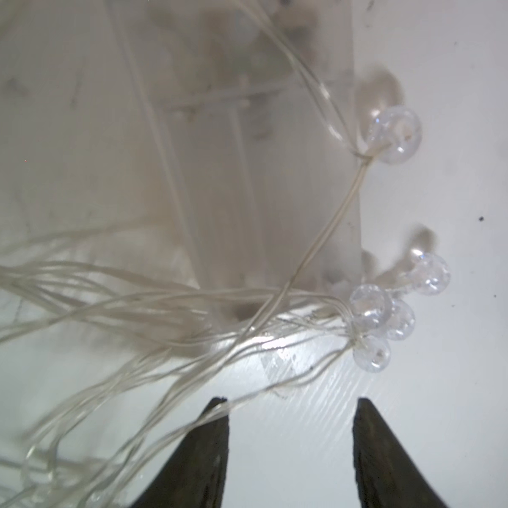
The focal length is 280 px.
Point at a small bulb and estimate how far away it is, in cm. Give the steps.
Pixel: (373, 353)
Endpoints: (366, 371), (377, 336)
Span in the image = √((377 − 366)² + (371 − 336)²) = 37 px
Actual span ≈ 1.9 cm
Depth = focal length × actual span ÷ span in the image = 280 × 1.9 ÷ 37 = 14.4 cm
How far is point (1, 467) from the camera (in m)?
0.095
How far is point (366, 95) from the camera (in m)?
0.091
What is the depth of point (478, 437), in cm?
21.9
